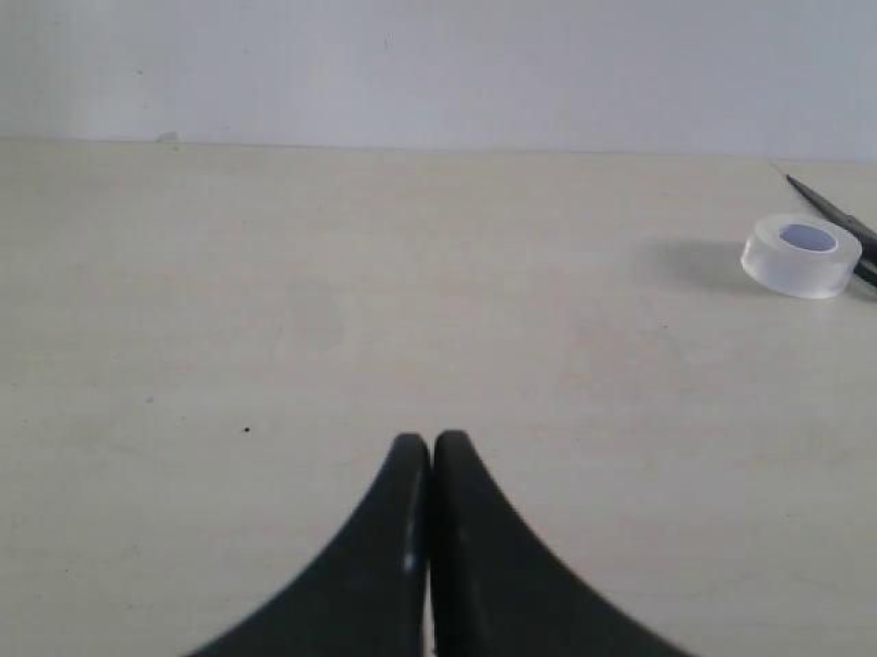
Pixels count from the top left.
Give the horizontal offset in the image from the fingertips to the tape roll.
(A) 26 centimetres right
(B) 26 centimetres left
(A)
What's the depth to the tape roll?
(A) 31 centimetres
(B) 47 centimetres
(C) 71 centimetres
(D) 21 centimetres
(B)
